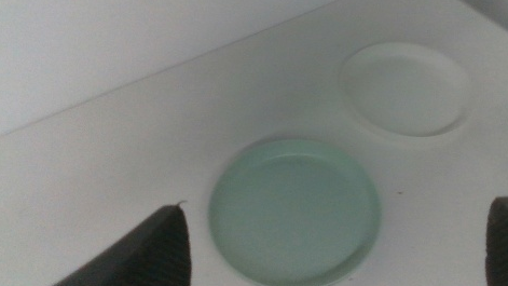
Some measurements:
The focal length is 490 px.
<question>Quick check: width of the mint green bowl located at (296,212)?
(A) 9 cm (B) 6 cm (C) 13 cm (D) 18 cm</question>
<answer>(D) 18 cm</answer>
